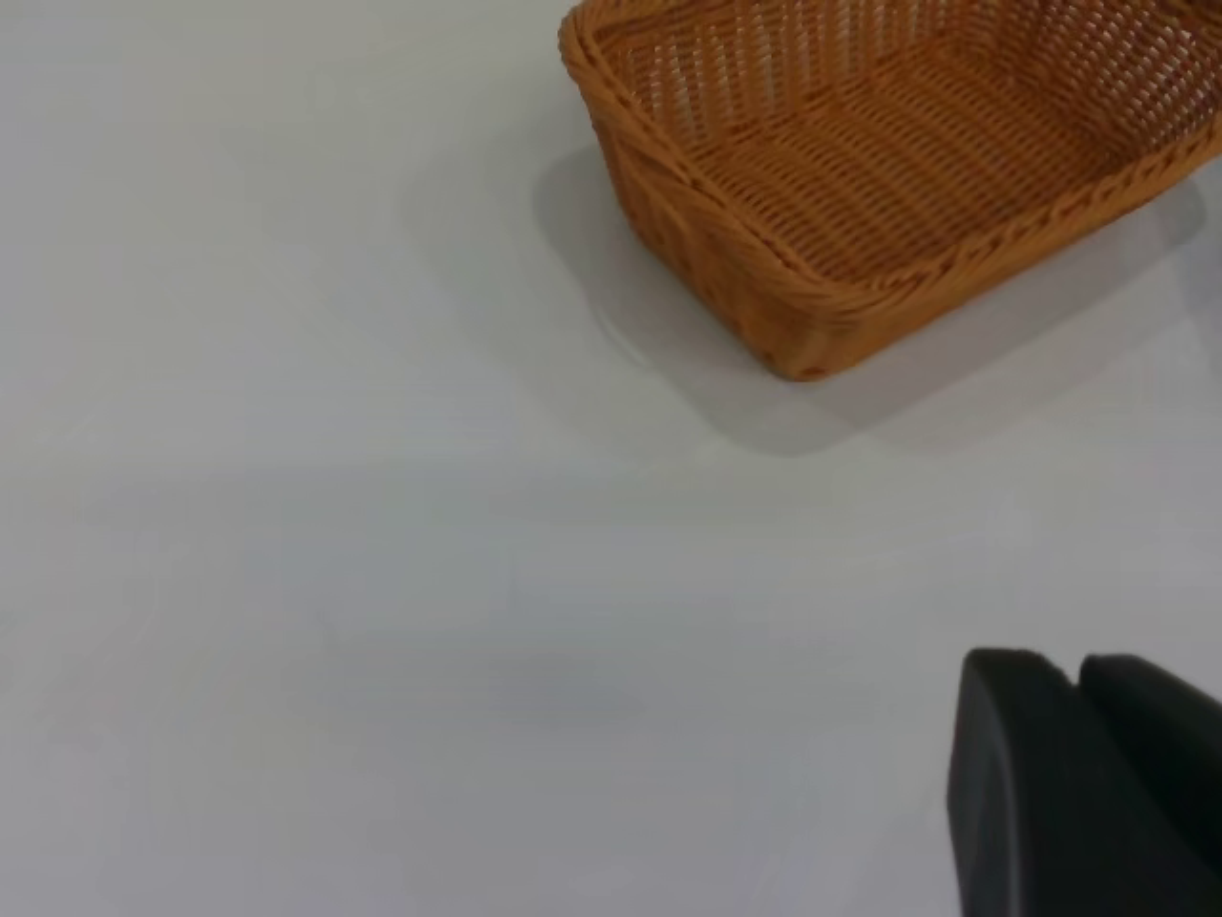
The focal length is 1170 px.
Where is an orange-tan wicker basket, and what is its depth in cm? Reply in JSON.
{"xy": [842, 167], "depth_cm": 57.0}
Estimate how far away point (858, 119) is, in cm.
58.9
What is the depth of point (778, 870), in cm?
39.2
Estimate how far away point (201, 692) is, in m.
0.416
